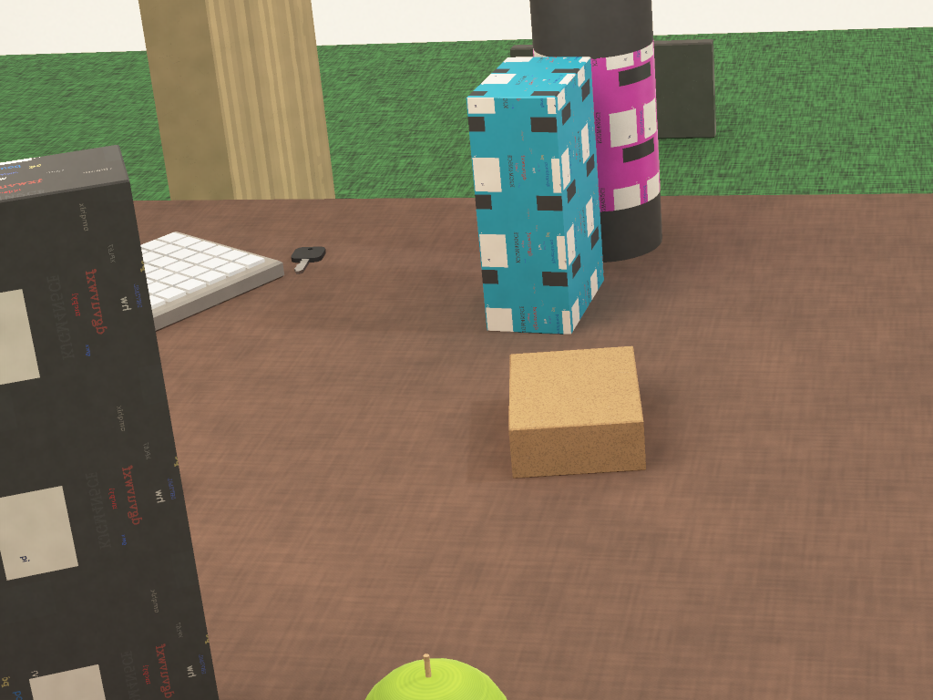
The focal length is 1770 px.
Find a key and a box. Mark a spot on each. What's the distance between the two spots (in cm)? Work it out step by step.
Key: pixel (306, 257), depth ≈ 137.3 cm
Box: pixel (575, 413), depth ≈ 101.9 cm
Offset in the image plane ≈ 21.6 cm
Depth offset = 137.3 - 101.9 = 35.4 cm
Distance = √(offset in the image plane² + depth offset²) = √(21.6² + 35.4²) = 41.5 cm
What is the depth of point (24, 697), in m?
0.761
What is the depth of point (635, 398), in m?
1.029
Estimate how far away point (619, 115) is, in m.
1.275
